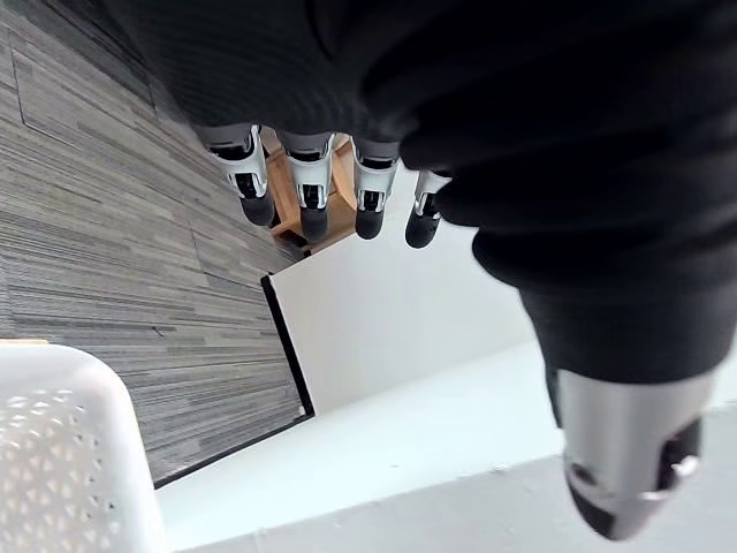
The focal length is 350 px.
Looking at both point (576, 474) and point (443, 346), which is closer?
point (576, 474)

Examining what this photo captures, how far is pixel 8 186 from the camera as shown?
650 millimetres

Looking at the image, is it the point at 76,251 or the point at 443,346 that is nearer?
the point at 76,251

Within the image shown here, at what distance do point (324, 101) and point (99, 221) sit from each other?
0.963 meters

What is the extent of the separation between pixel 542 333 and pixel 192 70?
92mm

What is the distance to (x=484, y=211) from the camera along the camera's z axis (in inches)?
2.58

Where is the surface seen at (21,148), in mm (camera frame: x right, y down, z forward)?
(-728, -285, 700)

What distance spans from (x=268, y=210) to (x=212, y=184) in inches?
48.99

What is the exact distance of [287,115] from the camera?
77 millimetres

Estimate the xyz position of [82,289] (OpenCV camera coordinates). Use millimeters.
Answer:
(-597, 4, 703)

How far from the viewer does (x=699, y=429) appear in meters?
0.072

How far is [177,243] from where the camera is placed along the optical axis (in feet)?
3.185

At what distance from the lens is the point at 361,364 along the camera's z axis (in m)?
1.264

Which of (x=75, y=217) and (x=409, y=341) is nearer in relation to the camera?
(x=75, y=217)

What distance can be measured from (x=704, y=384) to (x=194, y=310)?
1.021 meters

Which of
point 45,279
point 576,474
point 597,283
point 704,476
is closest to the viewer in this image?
point 597,283

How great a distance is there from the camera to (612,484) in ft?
0.263

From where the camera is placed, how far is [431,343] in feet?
3.912

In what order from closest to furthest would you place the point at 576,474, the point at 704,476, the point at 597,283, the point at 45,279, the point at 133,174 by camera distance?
the point at 597,283
the point at 576,474
the point at 704,476
the point at 45,279
the point at 133,174

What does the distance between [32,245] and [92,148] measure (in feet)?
1.106

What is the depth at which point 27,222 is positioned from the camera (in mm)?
657

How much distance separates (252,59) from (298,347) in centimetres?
133.9

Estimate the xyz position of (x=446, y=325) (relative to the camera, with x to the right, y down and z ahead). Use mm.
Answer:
(231, 129, 1182)
